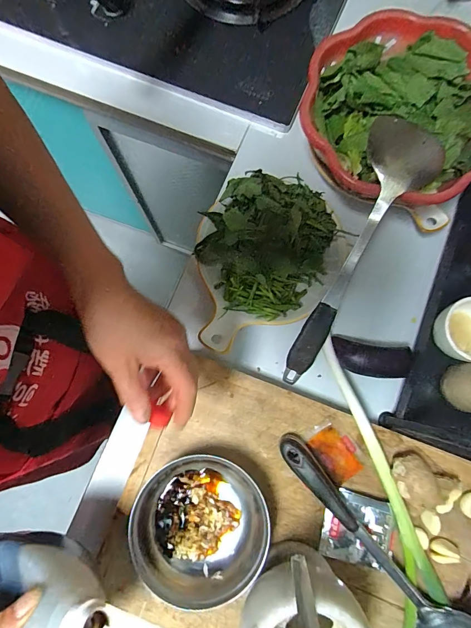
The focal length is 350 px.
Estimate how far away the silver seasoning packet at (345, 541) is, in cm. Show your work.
Edges: (352, 490), (352, 564)
True size: about 8.1 cm
Apparent size = 564 - 490 = 74 px
Depth = focal length * true size / apparent size = 350 * 8.1 / 74 = 38.3 cm
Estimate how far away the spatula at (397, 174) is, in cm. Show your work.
Edges: (390, 116), (293, 384)
True size: about 34.9 cm
Apparent size = sqrt((390 - 293)^2 + (384 - 116)^2) = 285 px
Depth = focal length * true size / apparent size = 350 * 34.9 / 285 = 42.9 cm
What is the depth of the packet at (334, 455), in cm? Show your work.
Edges: (315, 428), (351, 478)
True size: about 7.1 cm
Apparent size = sqrt((351 - 315)^2 + (478 - 428)^2) = 62 px
Depth = focal length * true size / apparent size = 350 * 7.1 / 62 = 40.1 cm
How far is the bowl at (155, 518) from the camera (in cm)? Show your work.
Edges: (198, 454), (198, 610)
True size: about 16.5 cm
Apparent size = 610 - 454 = 156 px
Depth = focal length * true size / apparent size = 350 * 16.5 / 156 = 37.0 cm
